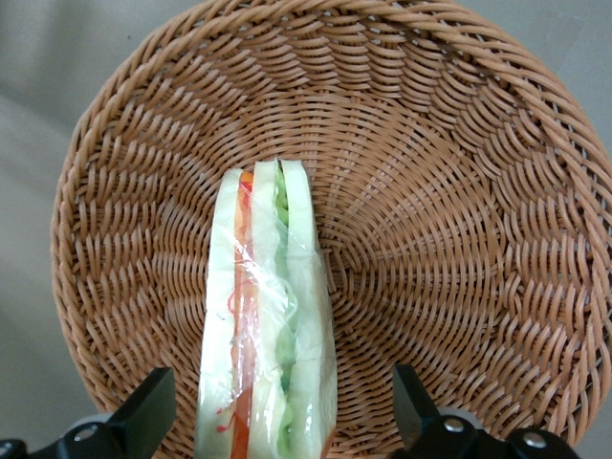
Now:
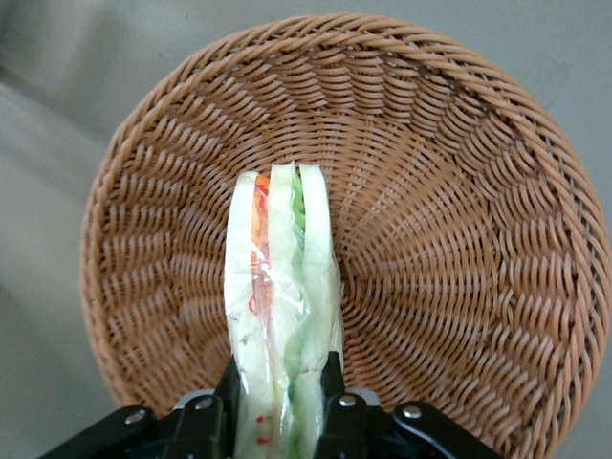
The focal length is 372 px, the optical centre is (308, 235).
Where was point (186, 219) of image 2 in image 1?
[166, 214]
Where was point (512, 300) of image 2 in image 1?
[519, 288]
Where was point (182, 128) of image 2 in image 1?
[151, 115]
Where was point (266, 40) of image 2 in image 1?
[232, 10]
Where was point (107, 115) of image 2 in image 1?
[77, 106]
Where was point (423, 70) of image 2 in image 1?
[410, 34]
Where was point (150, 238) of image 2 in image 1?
[128, 236]
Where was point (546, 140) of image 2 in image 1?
[553, 106]
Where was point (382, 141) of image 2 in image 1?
[371, 119]
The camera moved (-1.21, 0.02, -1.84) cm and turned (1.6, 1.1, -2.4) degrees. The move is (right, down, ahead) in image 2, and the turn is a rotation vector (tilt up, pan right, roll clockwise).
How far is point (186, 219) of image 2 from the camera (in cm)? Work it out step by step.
Same point in image 1: (166, 214)
Lens distortion: small
Without the rotation = (166, 214) rotated by (-1.6, -1.1, 2.4) degrees = (159, 218)
Parallax in x = 159 − 186 = -27 px
Pixels from centre = 159 − 308 = -149 px
Depth = (focal length × move right − pixels from centre × move ahead) / parallax = (372 × (-1.21) − (-149) × (-1.84)) / (-27) = (-450.12 − 274.16) / (-27) = -724.28 / (-27) = 26.8 cm
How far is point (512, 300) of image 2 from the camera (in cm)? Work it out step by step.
Same point in image 1: (519, 288)
Lens distortion: small
Without the rotation = (519, 288) rotated by (-1.6, -1.1, 2.4) degrees = (508, 307)
Parallax in y = 307 − 300 = 7 px, too small to triangulate
Estimated depth ≈ 22.3 cm
